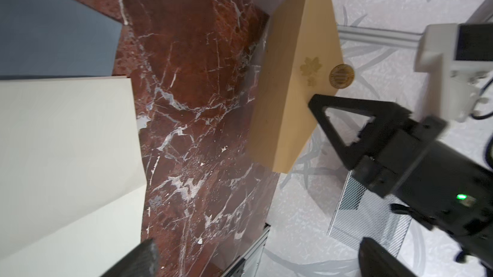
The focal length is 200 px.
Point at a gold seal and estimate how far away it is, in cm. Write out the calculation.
Location: (341, 76)
Opposite edges: (329, 76), (354, 76)
Apparent size = 354 - 329 = 25 px
Physical size: about 2.5 cm
Distance = focal length * physical size / apparent size = 200 * 2.5 / 25 = 20.0 cm
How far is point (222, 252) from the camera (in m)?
0.455
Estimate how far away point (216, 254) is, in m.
0.431
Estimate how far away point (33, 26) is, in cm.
11.4
